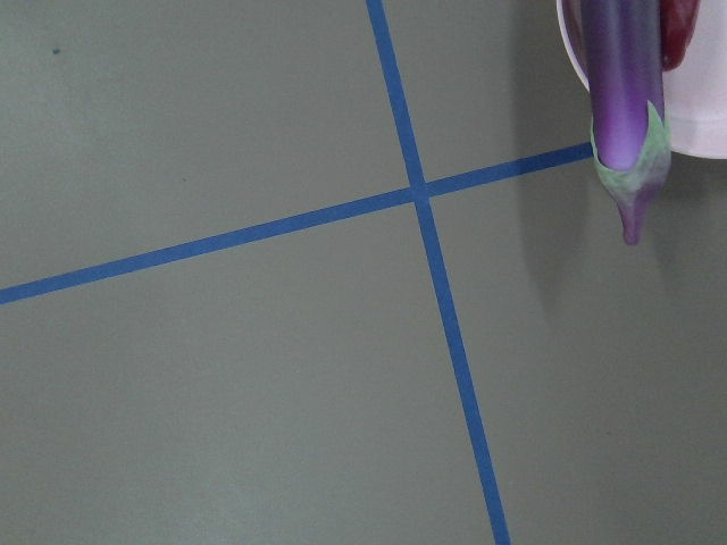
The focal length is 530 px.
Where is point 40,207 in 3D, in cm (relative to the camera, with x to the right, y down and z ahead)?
(-22.5, -4.7, 36.7)

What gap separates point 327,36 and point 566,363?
0.875 feet

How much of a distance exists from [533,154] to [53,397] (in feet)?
1.221

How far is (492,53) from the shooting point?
1.115 ft

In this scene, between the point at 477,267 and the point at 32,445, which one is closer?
the point at 477,267

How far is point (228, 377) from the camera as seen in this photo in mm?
366

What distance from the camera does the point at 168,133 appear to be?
35.8 cm

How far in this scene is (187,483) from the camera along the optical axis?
14.66 inches

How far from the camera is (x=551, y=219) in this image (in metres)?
0.343

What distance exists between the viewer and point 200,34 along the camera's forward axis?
352 millimetres

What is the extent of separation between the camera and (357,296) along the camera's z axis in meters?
0.356

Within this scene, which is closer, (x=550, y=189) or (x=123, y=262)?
(x=550, y=189)

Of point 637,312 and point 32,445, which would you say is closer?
point 637,312

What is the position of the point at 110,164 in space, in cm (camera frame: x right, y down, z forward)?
(-17.3, -7.6, 36.2)

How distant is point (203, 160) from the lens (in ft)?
1.171

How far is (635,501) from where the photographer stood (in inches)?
13.76

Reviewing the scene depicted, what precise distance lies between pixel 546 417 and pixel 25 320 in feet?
1.207

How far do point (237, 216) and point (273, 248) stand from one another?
0.032 metres

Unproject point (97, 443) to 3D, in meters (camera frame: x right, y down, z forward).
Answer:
(-0.190, 0.120, 0.376)

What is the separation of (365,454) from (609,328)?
0.183 meters

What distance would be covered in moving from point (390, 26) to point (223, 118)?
0.413 ft
